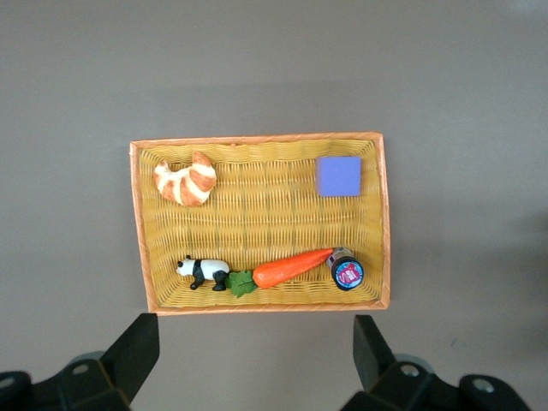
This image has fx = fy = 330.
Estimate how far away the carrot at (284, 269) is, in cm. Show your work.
Real size ≈ 13.7 cm
Edge pixels: (253, 280), (329, 254)
Size in the image = √((329 − 253)² + (280 − 254)²) = 80 px
Distance = focal length × real size / size in the image = 330 × 13.7 / 80 = 56.5 cm
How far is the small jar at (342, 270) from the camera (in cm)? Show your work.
Real size ≈ 4.6 cm
Edge pixels: (333, 278), (356, 259)
Size in the image = √((356 − 333)² + (278 − 259)²) = 30 px
Distance = focal length × real size / size in the image = 330 × 4.6 / 30 = 50.6 cm
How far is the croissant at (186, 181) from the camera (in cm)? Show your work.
Real size ≈ 9.6 cm
Edge pixels: (159, 189), (215, 173)
Size in the image = √((215 − 159)² + (189 − 173)²) = 58 px
Distance = focal length × real size / size in the image = 330 × 9.6 / 58 = 54.6 cm
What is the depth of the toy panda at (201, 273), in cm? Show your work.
Real size ≈ 8.8 cm
Edge pixels: (176, 270), (226, 277)
Size in the image = √((226 − 176)² + (277 − 270)²) = 50 px
Distance = focal length × real size / size in the image = 330 × 8.8 / 50 = 58.1 cm
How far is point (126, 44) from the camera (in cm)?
55.7
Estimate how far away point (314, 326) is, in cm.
60.9
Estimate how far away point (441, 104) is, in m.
0.565
